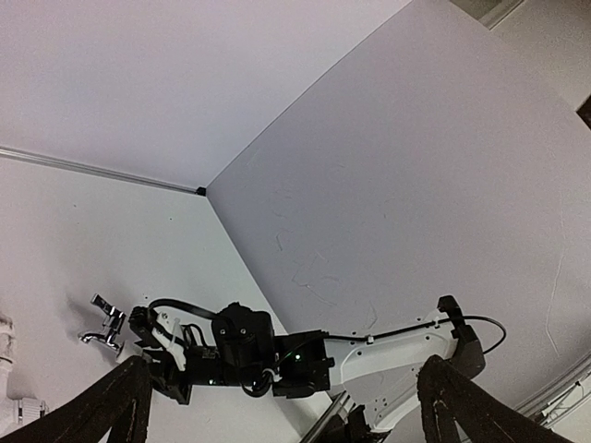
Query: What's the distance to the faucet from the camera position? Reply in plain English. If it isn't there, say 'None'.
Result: About 0.393 metres.
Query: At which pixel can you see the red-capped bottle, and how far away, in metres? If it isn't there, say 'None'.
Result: None
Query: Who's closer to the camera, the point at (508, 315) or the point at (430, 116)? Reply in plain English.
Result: The nearer one is the point at (508, 315).
